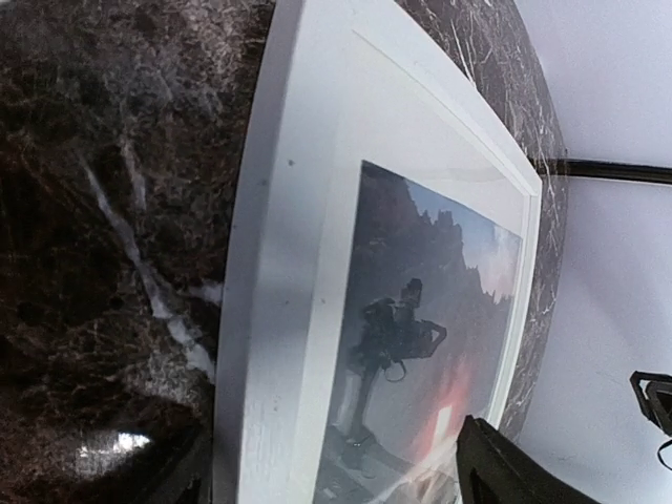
distance the surface at <195, 250> to the surface at <316, 107> ... 51mm
farther of the surface at <195, 250> and the surface at <454, 152> ... the surface at <454, 152>
the surface at <454, 152>–the surface at <408, 337> distance ... 99mm
the surface at <408, 337> depth value ... 167mm
the surface at <201, 261> range from camera ... 92mm
lens-to-surface at <316, 107> distance ... 95mm
camera depth of the surface at <177, 314> ... 88mm
